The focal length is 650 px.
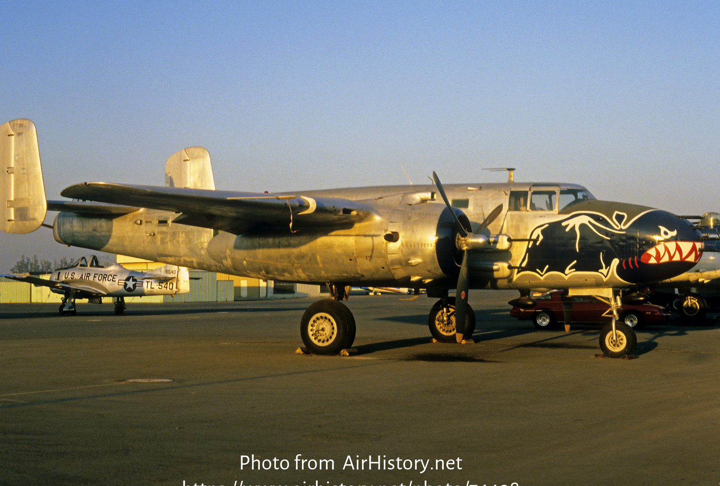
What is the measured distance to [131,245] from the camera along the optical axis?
57.8ft

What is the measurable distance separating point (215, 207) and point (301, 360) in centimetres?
386

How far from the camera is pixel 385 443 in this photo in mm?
6834

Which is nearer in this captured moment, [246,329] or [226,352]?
[226,352]

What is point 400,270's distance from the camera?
14.4 metres

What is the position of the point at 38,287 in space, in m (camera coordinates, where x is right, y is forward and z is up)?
(-35.53, 71.01, -4.95)

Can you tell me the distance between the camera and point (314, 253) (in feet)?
49.3

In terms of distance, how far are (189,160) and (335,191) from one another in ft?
19.8

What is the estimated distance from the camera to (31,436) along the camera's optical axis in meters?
6.97

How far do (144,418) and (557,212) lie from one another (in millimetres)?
10831

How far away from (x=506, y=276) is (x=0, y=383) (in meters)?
10.9

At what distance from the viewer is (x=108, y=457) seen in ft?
20.2

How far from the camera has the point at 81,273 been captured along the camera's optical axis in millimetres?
37690

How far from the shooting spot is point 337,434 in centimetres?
724

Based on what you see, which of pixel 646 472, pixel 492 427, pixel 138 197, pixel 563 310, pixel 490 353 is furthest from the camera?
pixel 563 310

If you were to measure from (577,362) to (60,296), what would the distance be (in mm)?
67471

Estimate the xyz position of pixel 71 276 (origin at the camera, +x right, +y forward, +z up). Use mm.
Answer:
(-16799, 37463, -1978)

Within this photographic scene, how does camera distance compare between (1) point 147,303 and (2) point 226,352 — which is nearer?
(2) point 226,352

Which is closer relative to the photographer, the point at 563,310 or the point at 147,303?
the point at 563,310

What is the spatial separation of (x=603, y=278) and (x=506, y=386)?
5.26 metres

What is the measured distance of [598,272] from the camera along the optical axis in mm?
14700

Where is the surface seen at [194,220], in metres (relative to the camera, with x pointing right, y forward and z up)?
(-3.97, 15.49, 0.54)

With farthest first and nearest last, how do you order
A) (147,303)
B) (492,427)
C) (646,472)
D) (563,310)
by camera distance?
(147,303) → (563,310) → (492,427) → (646,472)
